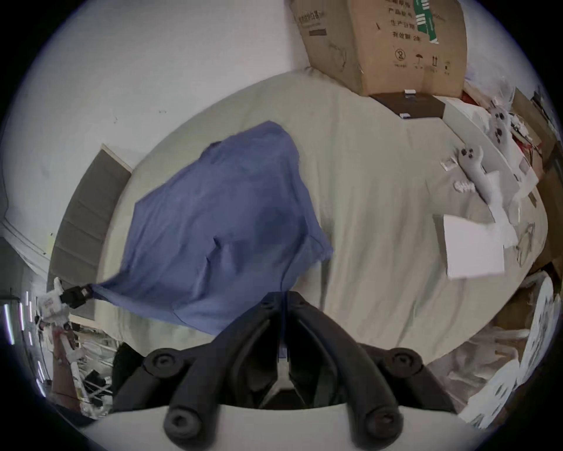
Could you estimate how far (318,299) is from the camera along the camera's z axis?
198 mm

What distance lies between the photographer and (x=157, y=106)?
66.8 centimetres

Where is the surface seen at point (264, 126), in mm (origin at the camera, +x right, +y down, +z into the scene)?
(-47, -269, 398)

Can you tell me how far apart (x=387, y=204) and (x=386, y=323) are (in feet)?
0.55

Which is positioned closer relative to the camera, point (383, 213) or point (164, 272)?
point (383, 213)

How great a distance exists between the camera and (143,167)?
773 millimetres

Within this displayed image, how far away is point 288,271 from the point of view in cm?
21.6

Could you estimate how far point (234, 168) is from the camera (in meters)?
0.36

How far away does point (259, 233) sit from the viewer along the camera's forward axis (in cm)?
26.1

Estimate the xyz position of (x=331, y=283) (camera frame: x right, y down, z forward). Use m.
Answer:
(0.065, 0.075, 0.201)

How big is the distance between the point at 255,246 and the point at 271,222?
1.78 inches

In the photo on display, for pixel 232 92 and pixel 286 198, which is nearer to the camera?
pixel 286 198

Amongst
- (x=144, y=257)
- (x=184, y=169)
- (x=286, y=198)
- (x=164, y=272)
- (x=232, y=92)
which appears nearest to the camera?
(x=286, y=198)

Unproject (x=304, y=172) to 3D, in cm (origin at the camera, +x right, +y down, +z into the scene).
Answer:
(4.3, -9.7, 29.2)

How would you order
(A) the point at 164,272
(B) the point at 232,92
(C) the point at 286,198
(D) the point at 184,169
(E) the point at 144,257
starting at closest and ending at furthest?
(C) the point at 286,198
(A) the point at 164,272
(E) the point at 144,257
(D) the point at 184,169
(B) the point at 232,92

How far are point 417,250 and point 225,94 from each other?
111.6 centimetres

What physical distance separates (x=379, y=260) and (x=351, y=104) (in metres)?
0.42

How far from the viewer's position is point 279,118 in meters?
0.41

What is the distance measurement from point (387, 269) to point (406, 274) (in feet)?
0.10

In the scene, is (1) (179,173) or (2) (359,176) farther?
(1) (179,173)

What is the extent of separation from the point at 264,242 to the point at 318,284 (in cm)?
10.1

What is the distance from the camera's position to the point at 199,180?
389 mm

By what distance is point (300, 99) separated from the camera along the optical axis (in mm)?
435
